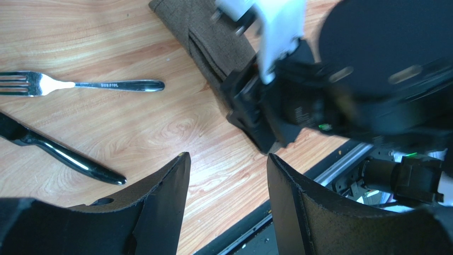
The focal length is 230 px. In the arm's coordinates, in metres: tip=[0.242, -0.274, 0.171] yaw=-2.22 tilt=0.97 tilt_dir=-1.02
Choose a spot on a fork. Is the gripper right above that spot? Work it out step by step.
Fork: pixel (22, 83)
Spot straight below the gripper: (170, 144)
Error right in the image ≈ -0.143 m
Error up in the image ≈ 0.061 m
Image right, in the arm's axes = (cos(yaw), sin(yaw)) = (cos(-2.22), sin(-2.22)) = (-0.605, -0.797)
Image up, in the arm's axes = (-sin(yaw), cos(yaw)) = (0.797, -0.605)
Move = error right × image right + error up × image up = -0.143 × (-0.605, -0.797) + 0.061 × (0.797, -0.605) = (0.135, 0.077) m
Goal = tip + move = (0.242, -0.274) + (0.135, 0.077) = (0.377, -0.197) m
Length of the move = √(0.135² + 0.077²) = 0.155 m
Lined up (within 0.02 m)? 0.155 ≥ 0.02, so no
